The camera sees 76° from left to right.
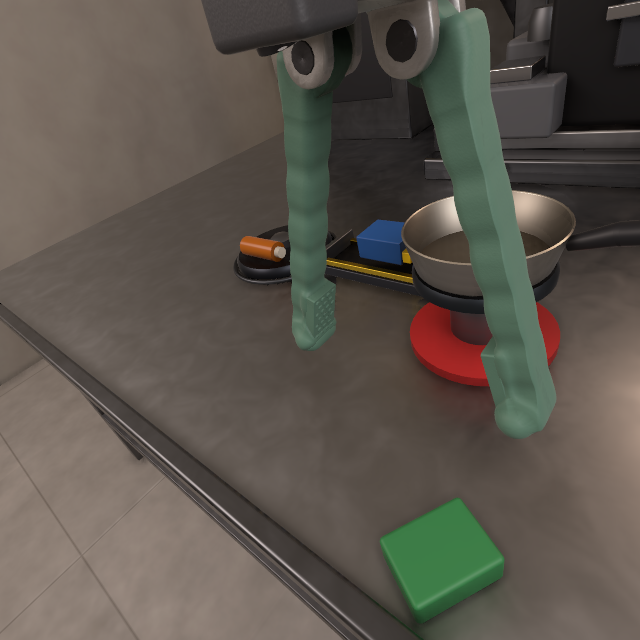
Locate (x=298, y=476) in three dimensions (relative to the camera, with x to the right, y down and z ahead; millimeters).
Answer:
(-22, 158, 414)

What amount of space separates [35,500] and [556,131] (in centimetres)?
190.7

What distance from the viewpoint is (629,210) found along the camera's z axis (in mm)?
668

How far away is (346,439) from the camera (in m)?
0.437

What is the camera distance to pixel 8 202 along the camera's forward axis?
1943 mm

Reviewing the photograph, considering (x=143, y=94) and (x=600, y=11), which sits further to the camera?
(x=143, y=94)

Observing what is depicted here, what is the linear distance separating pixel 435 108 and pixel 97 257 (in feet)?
3.614

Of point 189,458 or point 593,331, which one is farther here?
point 593,331

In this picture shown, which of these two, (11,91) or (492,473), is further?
(11,91)

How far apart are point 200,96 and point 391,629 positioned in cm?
286.3

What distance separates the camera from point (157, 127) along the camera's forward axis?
2.378 metres

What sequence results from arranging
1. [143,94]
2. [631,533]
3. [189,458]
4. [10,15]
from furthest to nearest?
[143,94] > [10,15] > [189,458] > [631,533]

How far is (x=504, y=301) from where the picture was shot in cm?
13.5

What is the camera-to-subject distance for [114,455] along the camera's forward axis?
155.2 centimetres

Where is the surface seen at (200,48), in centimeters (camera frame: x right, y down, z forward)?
(-71.5, -162.5, 245.3)

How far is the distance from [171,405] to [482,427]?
38.1cm

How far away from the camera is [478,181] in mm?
118

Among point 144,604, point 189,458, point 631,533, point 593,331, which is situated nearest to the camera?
point 631,533

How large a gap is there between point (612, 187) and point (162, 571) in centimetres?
142.7

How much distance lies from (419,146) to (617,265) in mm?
751

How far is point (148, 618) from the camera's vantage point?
107.3 cm

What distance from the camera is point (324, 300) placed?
208mm

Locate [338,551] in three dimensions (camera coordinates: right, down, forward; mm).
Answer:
(16, 197, 349)
